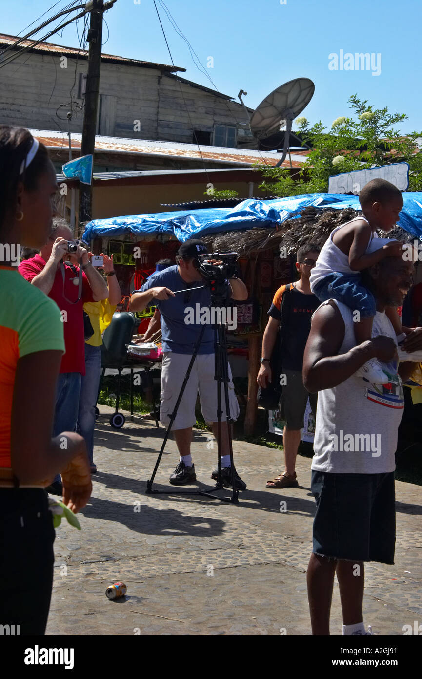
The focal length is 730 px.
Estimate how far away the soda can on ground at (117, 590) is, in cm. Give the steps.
Endpoints: (105, 591), (126, 591)
True size ≈ 11.8 cm
Size in the image = 126 - 105 = 21 px
Depth = focal length · true size / size in the image = 730 · 11.8 / 21 = 410.2 cm
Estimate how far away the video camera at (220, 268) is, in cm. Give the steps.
Endpoints: (198, 266), (237, 266)
True size ≈ 33.9 cm
Size in the image = 237 - 198 = 39 px
Depth = focal length · true size / size in the image = 730 · 33.9 / 39 = 634.5 cm
